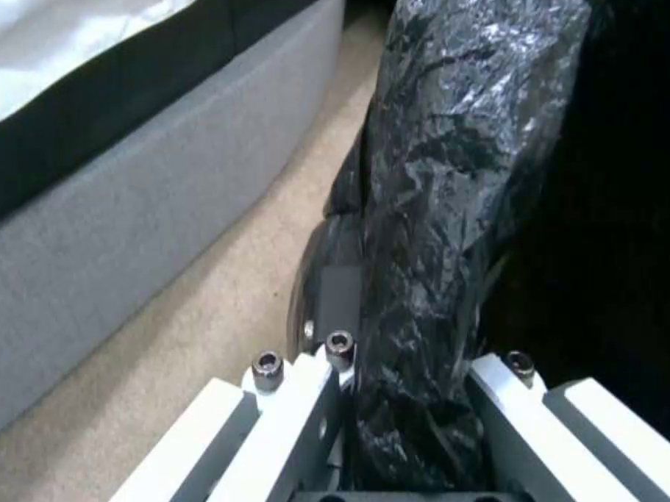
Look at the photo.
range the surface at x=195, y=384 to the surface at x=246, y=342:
2.9 inches
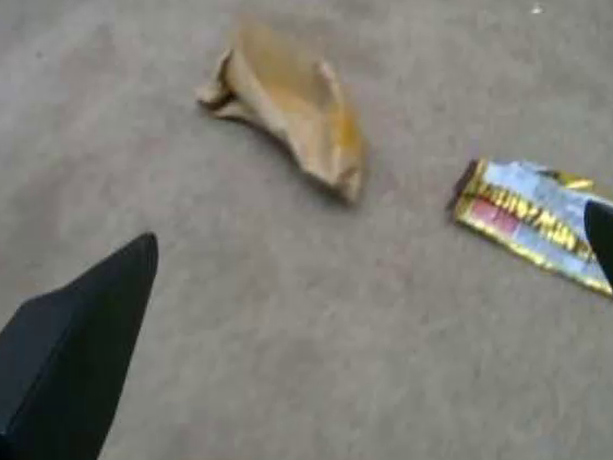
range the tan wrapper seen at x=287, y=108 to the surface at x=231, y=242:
3.9 inches
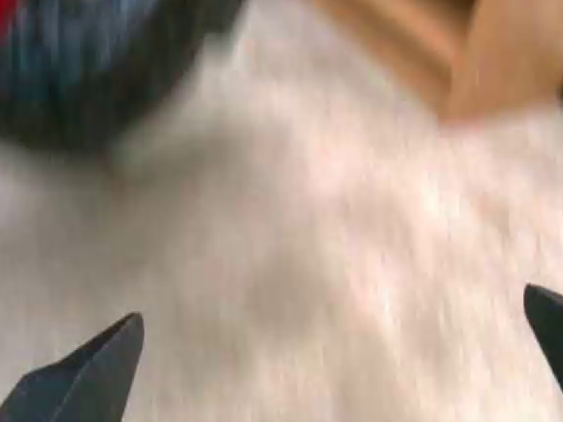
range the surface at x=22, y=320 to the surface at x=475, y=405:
12.1 inches
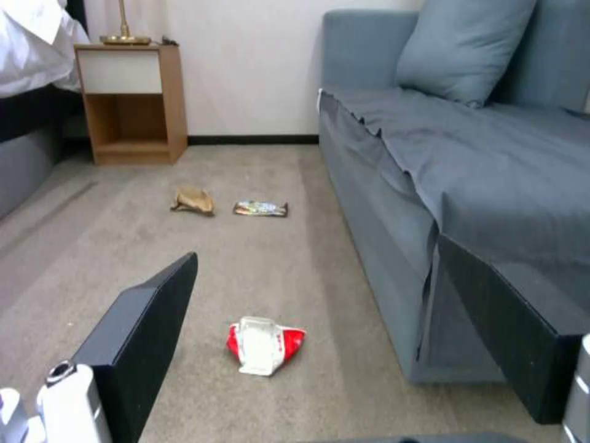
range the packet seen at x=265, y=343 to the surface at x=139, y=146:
52.9 inches
